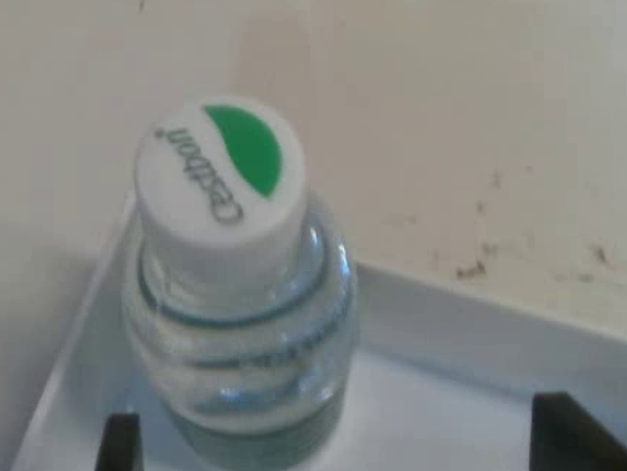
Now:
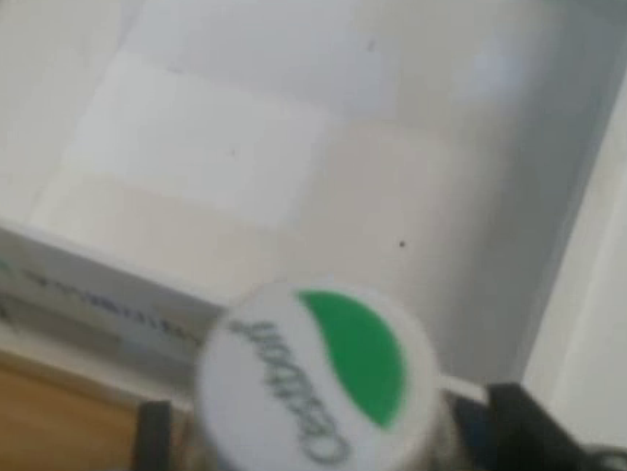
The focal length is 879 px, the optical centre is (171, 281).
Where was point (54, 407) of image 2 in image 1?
out of view
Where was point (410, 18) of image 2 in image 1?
[436, 431]
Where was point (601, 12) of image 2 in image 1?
out of view
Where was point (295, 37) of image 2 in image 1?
hidden
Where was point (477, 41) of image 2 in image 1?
out of view
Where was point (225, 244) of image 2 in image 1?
out of view
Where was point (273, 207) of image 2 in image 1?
out of view
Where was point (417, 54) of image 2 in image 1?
out of view
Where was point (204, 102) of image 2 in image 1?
out of view
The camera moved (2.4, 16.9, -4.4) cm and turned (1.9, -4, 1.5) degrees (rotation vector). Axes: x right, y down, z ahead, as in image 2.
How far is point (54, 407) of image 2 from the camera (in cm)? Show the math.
Same point in image 1: out of view, so can't triangulate
Estimated depth ≈ 31.9 cm
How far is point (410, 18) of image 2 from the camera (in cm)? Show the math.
Same point in image 1: (436, 431)
Lens distortion: small
Corrected for the turn = (436, 431) rotated by (-1.9, 4, -1.5) degrees = (511, 457)
Shift in y = 457 - 18 = 439 px
Pixels from centre = 457 - 281 = 176 px
Depth = (focal length · move down - pixels from centre · move ahead) / shift = (879 · 16.9 - 176 · (-4.4)) / 439 = (14855.1 - (-774.4)) / 439 = 15629.5 / 439 = 35.6 cm
